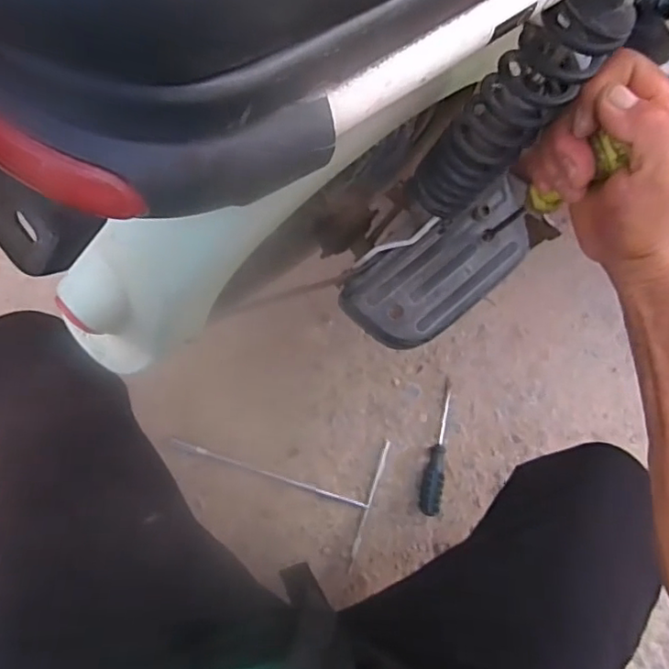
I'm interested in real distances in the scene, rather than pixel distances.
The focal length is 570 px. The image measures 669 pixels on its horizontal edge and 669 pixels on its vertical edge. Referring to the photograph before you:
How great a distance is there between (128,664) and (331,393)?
0.436 metres

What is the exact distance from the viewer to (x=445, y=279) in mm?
498

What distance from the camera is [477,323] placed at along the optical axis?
0.832 m

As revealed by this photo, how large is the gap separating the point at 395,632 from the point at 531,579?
138 mm

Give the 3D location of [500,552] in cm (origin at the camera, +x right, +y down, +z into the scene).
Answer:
(15.7, 20.5, 54.1)

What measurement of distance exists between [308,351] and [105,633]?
439 mm

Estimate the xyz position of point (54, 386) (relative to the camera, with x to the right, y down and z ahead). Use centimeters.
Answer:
(-24.0, 4.4, 49.3)

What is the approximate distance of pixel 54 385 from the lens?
493 millimetres

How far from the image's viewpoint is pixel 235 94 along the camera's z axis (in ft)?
0.382

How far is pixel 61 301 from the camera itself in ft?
1.214

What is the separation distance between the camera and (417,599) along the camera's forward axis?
20.44 inches

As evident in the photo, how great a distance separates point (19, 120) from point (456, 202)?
31.9 centimetres

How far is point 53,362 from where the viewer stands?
0.498 metres

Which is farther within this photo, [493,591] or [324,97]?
[493,591]

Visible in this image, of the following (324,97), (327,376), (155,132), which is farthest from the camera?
(327,376)

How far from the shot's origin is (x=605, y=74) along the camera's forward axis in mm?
309

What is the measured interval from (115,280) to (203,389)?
46.7 centimetres

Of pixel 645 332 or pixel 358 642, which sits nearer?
pixel 645 332

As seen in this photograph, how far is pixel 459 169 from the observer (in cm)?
36.7

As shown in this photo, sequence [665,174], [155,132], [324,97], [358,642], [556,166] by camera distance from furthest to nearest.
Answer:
[358,642], [556,166], [665,174], [324,97], [155,132]

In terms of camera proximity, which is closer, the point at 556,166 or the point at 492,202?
the point at 556,166

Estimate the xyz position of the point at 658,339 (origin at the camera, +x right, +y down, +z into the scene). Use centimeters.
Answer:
(19.2, 0.3, 34.0)

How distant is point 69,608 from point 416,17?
1.565ft
